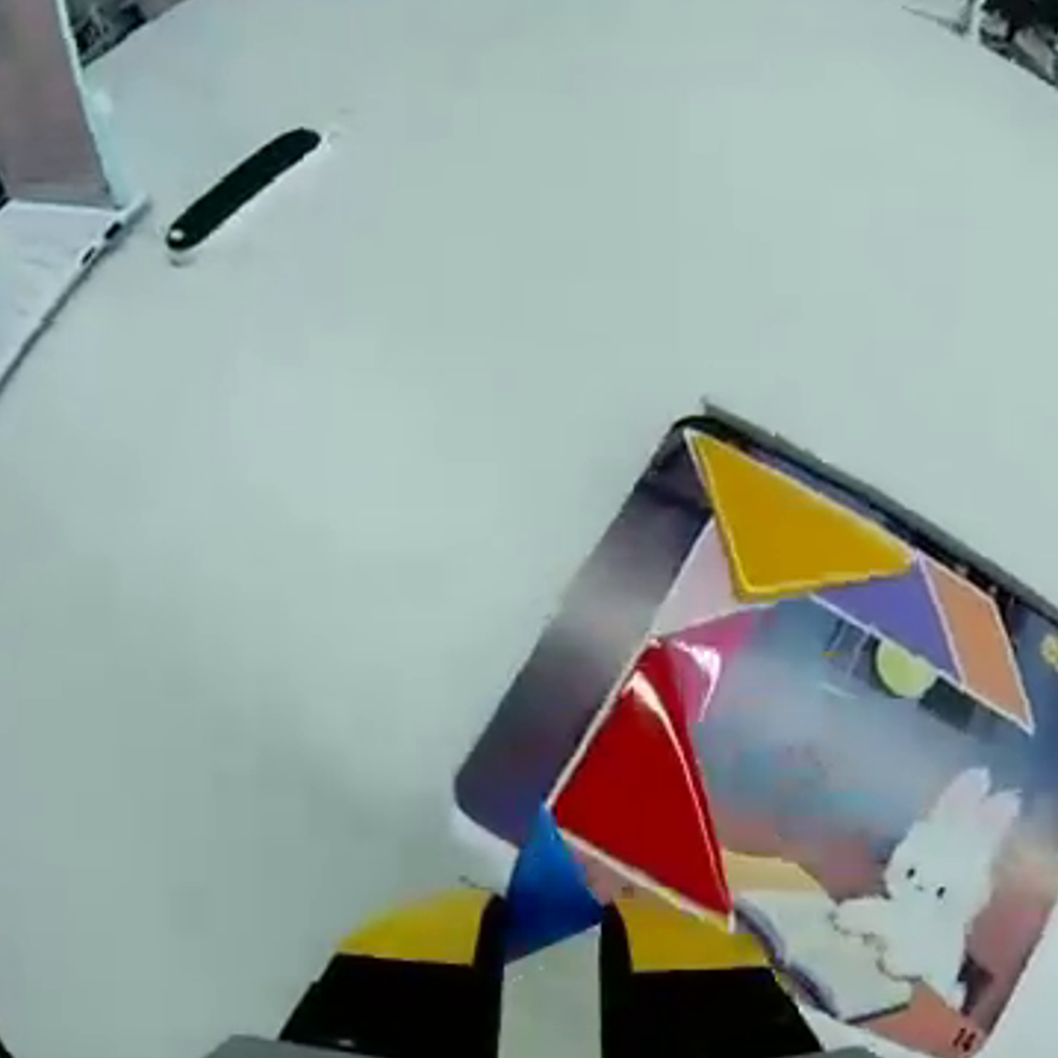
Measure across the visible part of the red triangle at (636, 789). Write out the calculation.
Actual size: about 4.2 cm
Opposite edges: (556, 808), (700, 775)
Size in pixels = sqrt((700 - 556)^2 + (808 - 775)^2) = 148 px
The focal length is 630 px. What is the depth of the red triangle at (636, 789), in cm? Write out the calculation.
Distance = focal length * actual size / size in pixels = 630 * 4.2 / 148 = 17.9 cm
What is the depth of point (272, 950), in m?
0.183
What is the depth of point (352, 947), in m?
0.080
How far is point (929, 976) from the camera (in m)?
0.141
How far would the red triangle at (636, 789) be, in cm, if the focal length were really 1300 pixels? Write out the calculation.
Distance = focal length * actual size / size in pixels = 1300 * 4.2 / 148 = 36.9 cm
